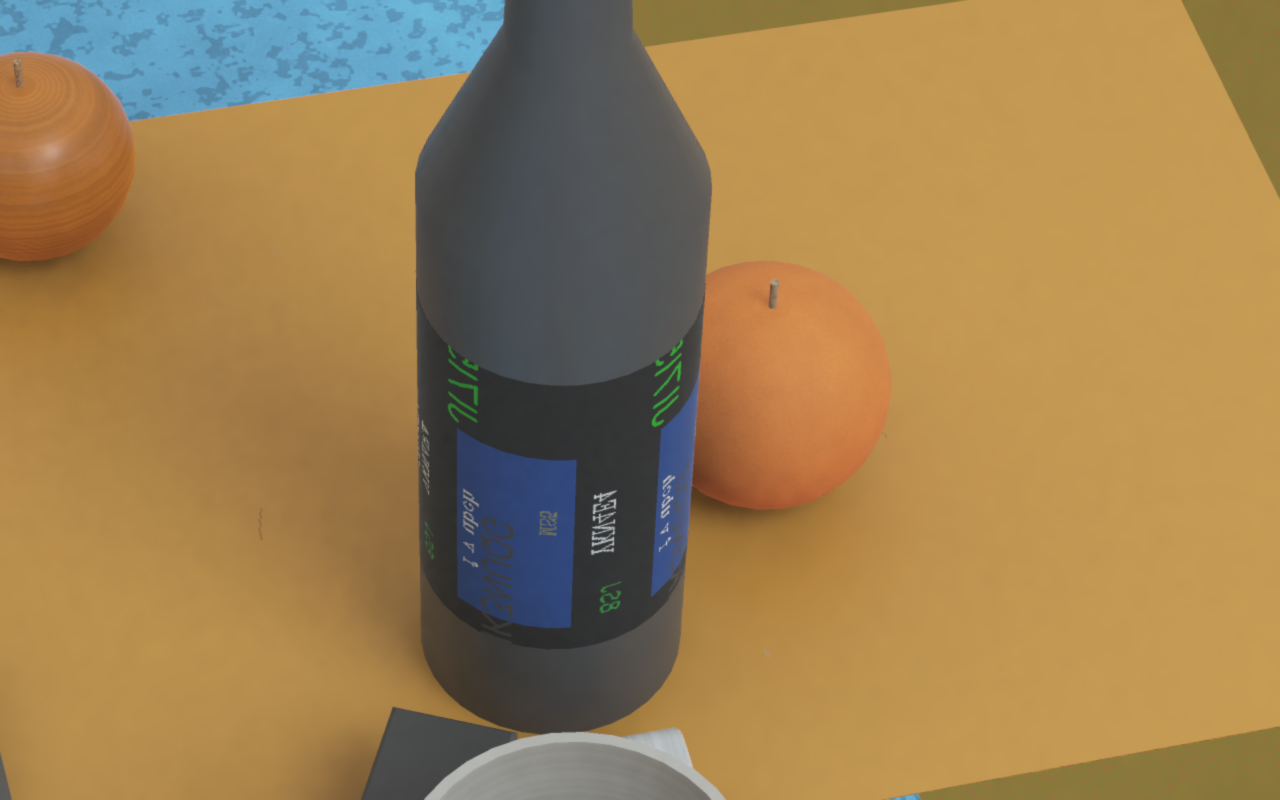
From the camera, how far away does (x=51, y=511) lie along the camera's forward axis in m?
1.13

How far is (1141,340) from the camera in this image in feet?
3.92

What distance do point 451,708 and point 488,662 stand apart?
0.098ft

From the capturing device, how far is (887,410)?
3.693 ft

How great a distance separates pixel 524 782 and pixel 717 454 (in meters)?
0.18

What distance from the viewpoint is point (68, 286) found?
1.19 metres

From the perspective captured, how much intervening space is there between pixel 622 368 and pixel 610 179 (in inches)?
2.34

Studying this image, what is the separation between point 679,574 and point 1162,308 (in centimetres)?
21.9

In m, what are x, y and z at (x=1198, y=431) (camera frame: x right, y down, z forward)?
(0.172, 0.010, 1.169)

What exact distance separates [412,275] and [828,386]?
0.549 feet

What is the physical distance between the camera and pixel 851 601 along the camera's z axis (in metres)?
1.12

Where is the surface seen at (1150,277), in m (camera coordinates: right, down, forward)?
(0.163, -0.039, 1.212)

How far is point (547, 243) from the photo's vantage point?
0.94m

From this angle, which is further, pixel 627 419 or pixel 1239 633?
pixel 1239 633

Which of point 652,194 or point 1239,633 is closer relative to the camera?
point 652,194

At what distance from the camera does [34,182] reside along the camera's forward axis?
115.7cm

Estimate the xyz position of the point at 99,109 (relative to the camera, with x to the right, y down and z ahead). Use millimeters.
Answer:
(-166, -89, 1170)

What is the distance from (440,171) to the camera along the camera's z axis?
0.95m

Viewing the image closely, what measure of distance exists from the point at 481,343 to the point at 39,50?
0.35 meters

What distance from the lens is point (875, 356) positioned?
1112 millimetres
